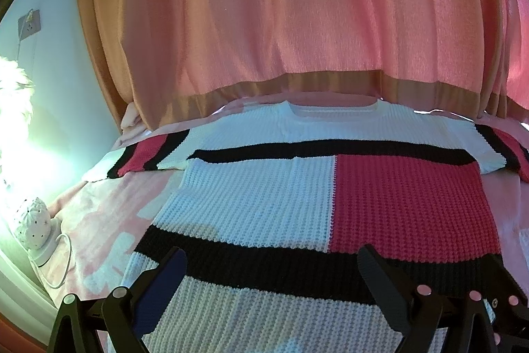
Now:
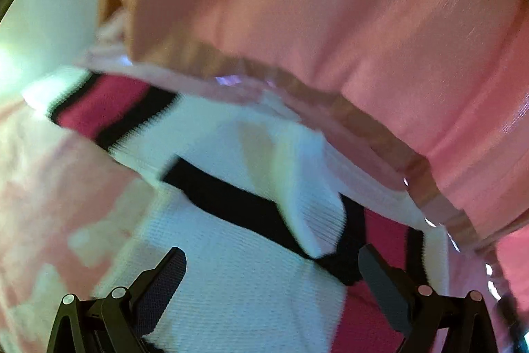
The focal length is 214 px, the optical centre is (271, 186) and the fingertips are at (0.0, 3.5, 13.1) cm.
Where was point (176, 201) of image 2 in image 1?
[196, 164]
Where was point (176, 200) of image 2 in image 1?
[197, 163]
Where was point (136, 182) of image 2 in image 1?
[176, 172]
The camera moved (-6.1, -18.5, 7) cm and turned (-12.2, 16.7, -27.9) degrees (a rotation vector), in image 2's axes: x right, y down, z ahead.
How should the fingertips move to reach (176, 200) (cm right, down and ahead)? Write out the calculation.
In image 1: (197, 163)
Lens distortion: small
With the camera's turn undone = (197, 163) rotated by (12.2, -16.7, 27.9) degrees = (149, 51)
Disparity in y = 51 − 200 = -149 px
Pixels from centre = 51 − 186 = -135 px
Depth = (focal length × move down − pixels from centre × move ahead) ÷ disparity = (214 × (-18.5) − (-135) × 7) ÷ (-149) = (-3959 − (-945)) ÷ (-149) = -3014 ÷ (-149) = 20.2 cm
Right of the camera ≈ -9.7 cm
Down from the camera ≈ 1.4 cm
From the fingertips = (right, down, depth) − fingertips = (-9.7, 1.4, 20.2) − (0.0, 3.5, 13.1) = (-9.7, -2.1, 7.1) cm
Between the fingers? no
